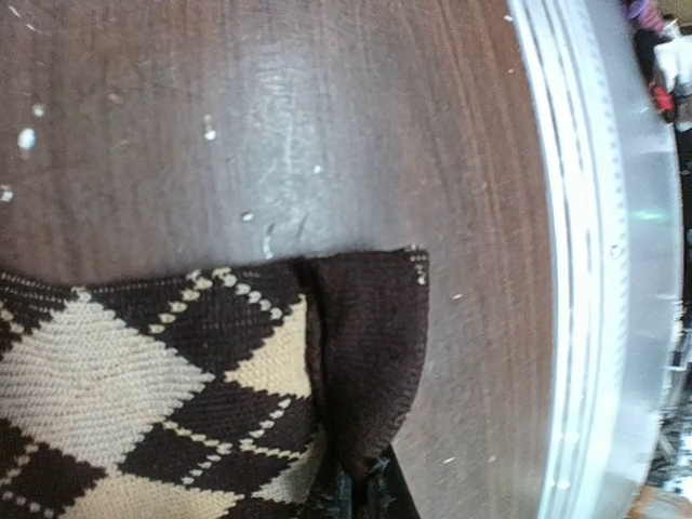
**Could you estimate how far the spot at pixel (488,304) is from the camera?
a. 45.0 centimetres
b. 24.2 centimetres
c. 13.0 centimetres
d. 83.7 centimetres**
c

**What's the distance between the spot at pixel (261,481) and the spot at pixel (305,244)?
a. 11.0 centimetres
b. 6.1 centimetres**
b

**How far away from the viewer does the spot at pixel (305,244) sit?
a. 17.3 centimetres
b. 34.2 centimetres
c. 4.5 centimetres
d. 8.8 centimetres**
d

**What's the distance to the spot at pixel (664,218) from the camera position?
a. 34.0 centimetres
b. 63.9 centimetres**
a

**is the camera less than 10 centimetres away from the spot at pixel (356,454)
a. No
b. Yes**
b

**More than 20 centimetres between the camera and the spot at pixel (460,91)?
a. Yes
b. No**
b

